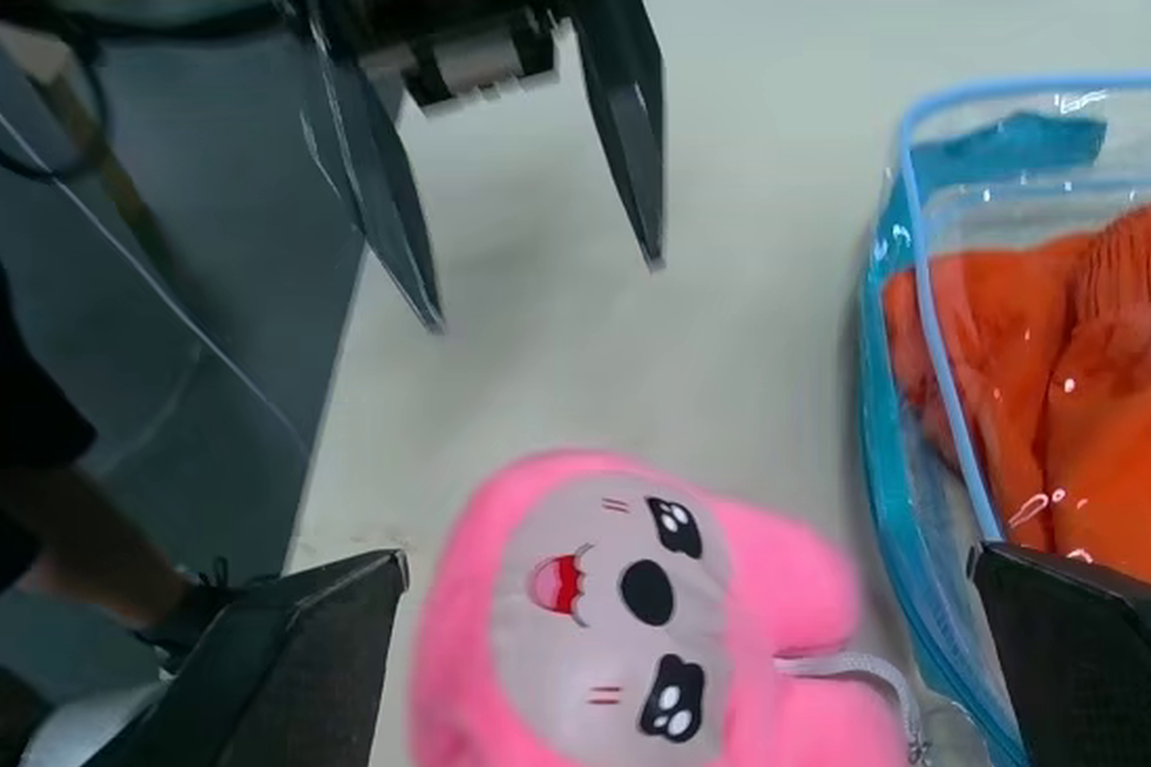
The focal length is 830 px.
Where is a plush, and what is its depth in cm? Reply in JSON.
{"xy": [611, 732], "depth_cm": 13.0}
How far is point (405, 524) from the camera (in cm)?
24.0
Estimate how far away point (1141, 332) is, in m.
0.207
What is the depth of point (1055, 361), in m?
0.217
